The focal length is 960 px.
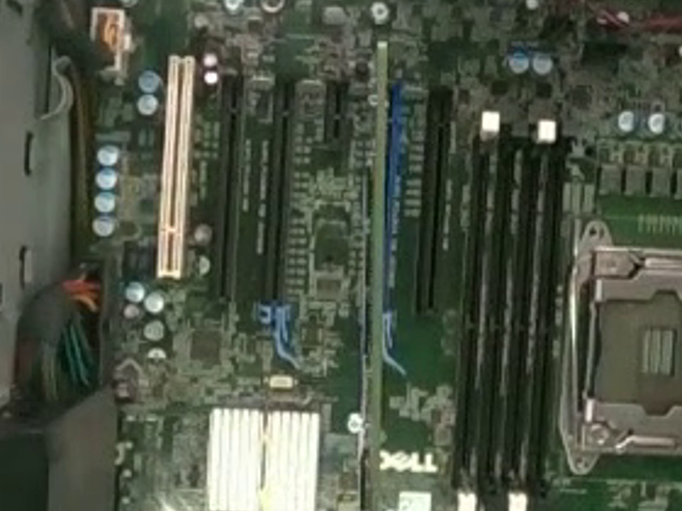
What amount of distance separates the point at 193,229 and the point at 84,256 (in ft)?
0.146

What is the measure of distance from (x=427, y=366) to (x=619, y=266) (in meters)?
0.088

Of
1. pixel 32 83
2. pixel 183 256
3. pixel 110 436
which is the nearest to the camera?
pixel 32 83

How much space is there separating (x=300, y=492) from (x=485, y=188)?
0.465 feet

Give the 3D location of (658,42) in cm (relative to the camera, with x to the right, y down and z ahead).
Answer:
(12.9, -8.7, 39.0)

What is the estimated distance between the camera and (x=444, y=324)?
38.9 cm

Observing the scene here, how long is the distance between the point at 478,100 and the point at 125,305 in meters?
0.163

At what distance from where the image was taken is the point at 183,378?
0.385 metres

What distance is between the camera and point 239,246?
383mm

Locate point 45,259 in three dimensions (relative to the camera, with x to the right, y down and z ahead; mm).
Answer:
(-107, 1, 347)

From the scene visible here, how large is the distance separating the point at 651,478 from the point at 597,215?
0.363 feet

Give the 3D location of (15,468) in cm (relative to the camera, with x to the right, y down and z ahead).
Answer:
(-8.8, 5.8, 25.9)

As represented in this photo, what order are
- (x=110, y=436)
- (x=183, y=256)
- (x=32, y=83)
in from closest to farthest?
(x=32, y=83), (x=110, y=436), (x=183, y=256)

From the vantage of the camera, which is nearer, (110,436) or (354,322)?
(110,436)

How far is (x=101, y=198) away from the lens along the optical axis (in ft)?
1.224

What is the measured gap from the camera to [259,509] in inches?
14.91

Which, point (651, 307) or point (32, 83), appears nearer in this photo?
point (32, 83)

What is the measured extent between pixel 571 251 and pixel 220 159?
14.6 centimetres

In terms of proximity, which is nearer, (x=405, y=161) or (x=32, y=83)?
(x=32, y=83)

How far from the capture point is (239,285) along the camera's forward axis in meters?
0.384

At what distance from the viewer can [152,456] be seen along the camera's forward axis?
0.385m

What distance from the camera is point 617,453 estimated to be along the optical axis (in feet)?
1.277

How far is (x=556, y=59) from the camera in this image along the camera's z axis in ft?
1.273
